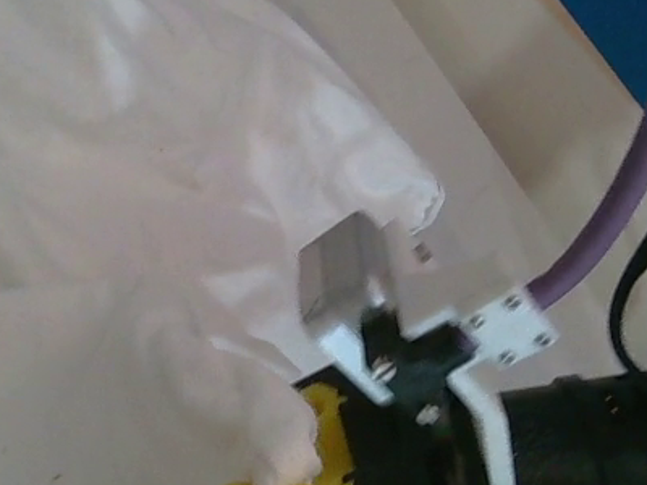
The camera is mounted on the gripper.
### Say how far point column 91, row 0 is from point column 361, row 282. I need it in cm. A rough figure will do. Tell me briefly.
34cm or so.

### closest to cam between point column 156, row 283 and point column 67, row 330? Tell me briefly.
Point column 67, row 330, I think.

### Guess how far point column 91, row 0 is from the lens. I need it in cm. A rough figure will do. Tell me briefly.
Approximately 41cm.

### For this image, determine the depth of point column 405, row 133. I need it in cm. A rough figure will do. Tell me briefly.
It's about 60cm away.

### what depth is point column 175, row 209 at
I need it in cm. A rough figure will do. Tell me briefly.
Approximately 35cm.

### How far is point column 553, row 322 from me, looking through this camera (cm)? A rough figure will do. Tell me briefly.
Its depth is about 59cm.

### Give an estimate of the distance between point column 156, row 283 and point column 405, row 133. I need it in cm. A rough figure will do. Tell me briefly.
Looks like 34cm.

